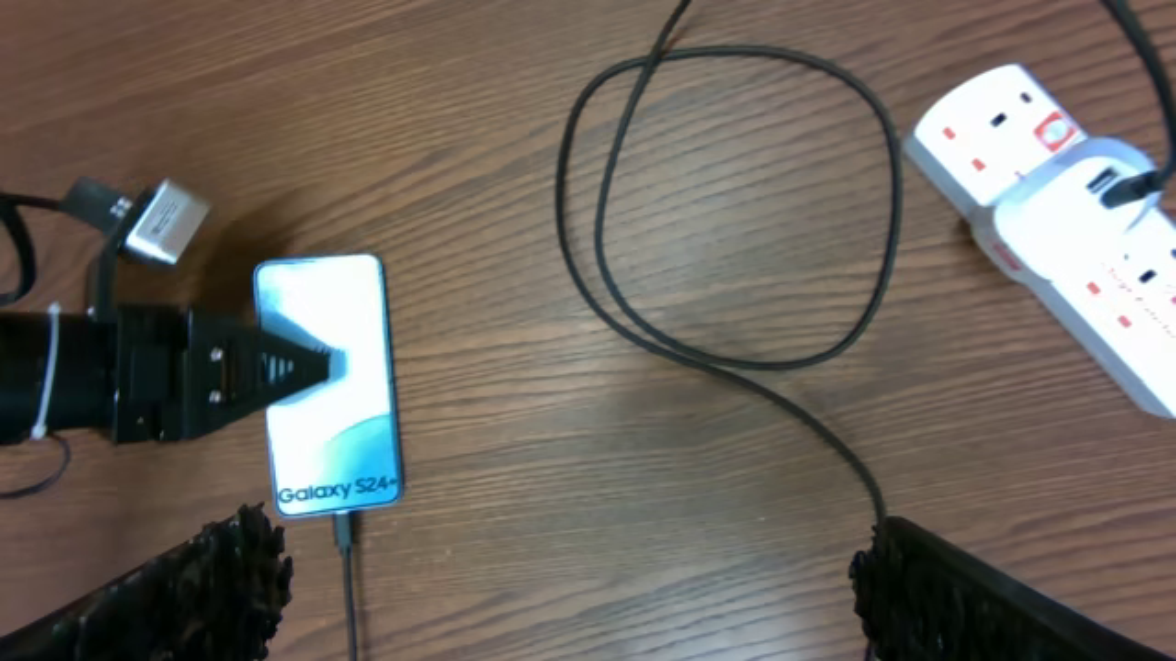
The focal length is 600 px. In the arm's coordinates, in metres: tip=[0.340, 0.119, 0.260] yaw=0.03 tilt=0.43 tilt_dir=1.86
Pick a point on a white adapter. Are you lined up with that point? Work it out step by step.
White adapter: at (1002, 149)
Where the gripper would land: (636, 380)
Offset right in the picture ≈ 0.191 m
Offset up in the picture ≈ 0.126 m
Picture right, in the arm's axes = (cos(yaw), sin(yaw)) = (cos(0.03), sin(0.03)) = (1.000, 0.030)
Picture up, in the arm's axes = (-sin(yaw), cos(yaw)) = (-0.030, 1.000)
Move = offset right × picture right + offset up × picture up = 0.191 × (1.000, 0.030) + 0.126 × (-0.030, 1.000) = (0.187, 0.132) m
Target = tip + move = (0.340, 0.119) + (0.187, 0.132) = (0.527, 0.251) m
Length of the move = √(0.187² + 0.132²) = 0.229 m
Lined up (within 0.02 m)? 0.229 ≥ 0.02, so no
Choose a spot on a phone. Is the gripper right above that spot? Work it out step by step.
Phone: at (333, 430)
Where the gripper would land: (636, 380)
Offset right in the picture ≈ -0.193 m
Offset up in the picture ≈ -0.034 m
Picture right, in the arm's axes = (cos(yaw), sin(yaw)) = (cos(0.03), sin(0.03)) = (1.000, 0.030)
Picture up, in the arm's axes = (-sin(yaw), cos(yaw)) = (-0.030, 1.000)
Move = offset right × picture right + offset up × picture up = -0.193 × (1.000, 0.030) + (-0.034) × (-0.030, 1.000) = (-0.192, -0.040) m
Target = tip + move = (0.340, 0.119) + (-0.192, -0.040) = (0.148, 0.079) m
Length of the move = √((-0.192)² + (-0.040)²) = 0.196 m
Lined up (within 0.02 m)? 0.196 ≥ 0.02, so no
